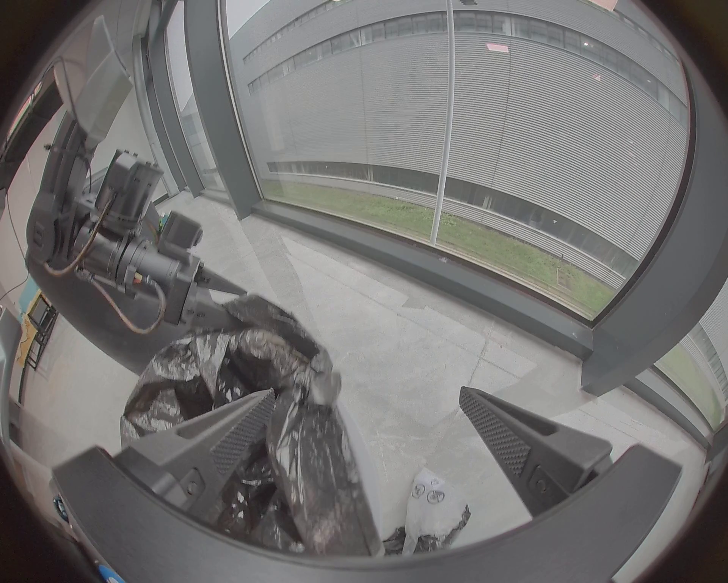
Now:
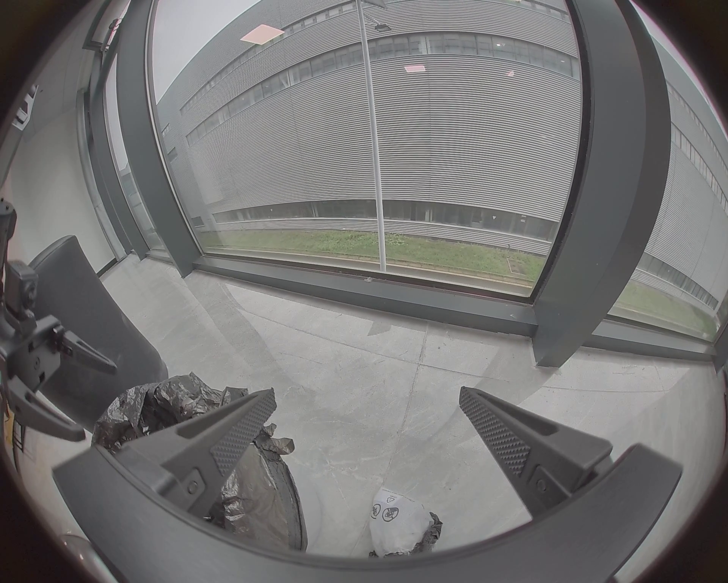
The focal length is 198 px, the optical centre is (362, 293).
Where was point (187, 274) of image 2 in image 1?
[244, 217]
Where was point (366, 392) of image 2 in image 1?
[426, 373]
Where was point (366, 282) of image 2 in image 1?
[441, 262]
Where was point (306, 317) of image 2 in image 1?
[372, 283]
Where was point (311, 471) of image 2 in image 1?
[359, 440]
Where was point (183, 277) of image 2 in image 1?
[240, 219]
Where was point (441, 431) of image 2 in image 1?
hidden
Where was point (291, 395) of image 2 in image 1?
[349, 360]
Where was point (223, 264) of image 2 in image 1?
[285, 212]
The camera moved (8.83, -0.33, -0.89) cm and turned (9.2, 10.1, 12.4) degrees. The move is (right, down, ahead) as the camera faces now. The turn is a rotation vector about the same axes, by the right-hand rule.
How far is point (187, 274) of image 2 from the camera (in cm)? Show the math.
Same point in image 1: (244, 217)
Lens distortion: too large to triangulate
Depth by eye: about 83.0 cm
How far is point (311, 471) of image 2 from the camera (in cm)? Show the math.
Same point in image 1: (359, 440)
Lens distortion: too large to triangulate
Depth by eye: about 24.7 cm
